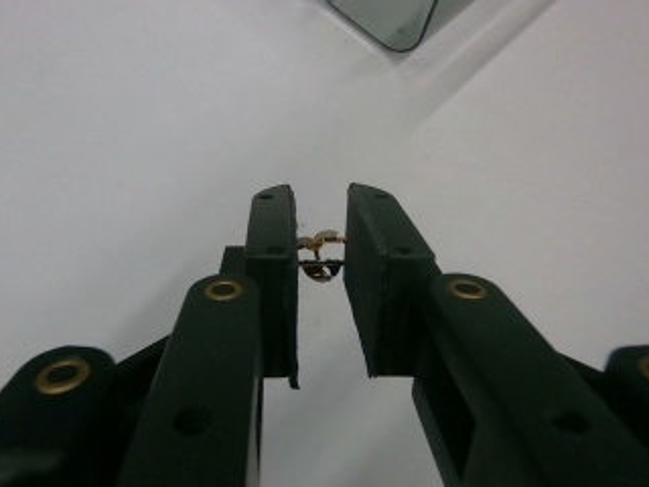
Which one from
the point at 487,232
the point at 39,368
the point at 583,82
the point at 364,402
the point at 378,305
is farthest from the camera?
the point at 583,82

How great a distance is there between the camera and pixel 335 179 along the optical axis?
6.82 inches

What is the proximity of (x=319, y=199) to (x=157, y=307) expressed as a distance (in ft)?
0.23

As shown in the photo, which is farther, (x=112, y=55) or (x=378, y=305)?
(x=112, y=55)

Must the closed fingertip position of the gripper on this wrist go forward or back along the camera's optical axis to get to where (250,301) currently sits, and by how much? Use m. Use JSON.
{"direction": "back", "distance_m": 0.040}

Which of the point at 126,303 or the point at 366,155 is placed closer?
the point at 126,303

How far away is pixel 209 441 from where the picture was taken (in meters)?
0.05

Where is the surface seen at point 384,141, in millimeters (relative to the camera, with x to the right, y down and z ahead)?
(24, -41, 181)

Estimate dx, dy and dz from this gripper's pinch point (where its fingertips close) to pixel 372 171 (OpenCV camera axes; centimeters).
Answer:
(1.8, -3.0, 6.4)

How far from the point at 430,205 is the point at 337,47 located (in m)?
0.08

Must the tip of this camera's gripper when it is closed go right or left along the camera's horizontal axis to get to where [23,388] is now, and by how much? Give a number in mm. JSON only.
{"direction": "left", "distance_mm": 41}

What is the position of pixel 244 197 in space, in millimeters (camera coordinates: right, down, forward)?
(-31, -17, 167)

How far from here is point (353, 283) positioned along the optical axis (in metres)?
0.11

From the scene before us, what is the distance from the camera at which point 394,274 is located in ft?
0.27

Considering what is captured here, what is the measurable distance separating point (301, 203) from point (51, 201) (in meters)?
0.10

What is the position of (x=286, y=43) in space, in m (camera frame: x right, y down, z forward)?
(-0.017, -0.089, 0.194)

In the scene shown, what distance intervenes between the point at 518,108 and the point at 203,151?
13.2 cm

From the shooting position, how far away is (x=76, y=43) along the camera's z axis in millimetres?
185

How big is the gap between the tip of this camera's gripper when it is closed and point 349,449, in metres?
0.07

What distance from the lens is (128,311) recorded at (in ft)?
0.49

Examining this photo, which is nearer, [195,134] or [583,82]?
[195,134]

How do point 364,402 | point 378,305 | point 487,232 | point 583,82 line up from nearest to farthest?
point 378,305, point 364,402, point 487,232, point 583,82

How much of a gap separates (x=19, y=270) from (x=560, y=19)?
25.4cm

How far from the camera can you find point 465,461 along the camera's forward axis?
67mm

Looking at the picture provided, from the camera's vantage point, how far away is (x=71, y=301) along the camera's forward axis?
0.485ft

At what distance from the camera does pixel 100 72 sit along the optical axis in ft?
0.59

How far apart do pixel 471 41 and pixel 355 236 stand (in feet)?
0.47
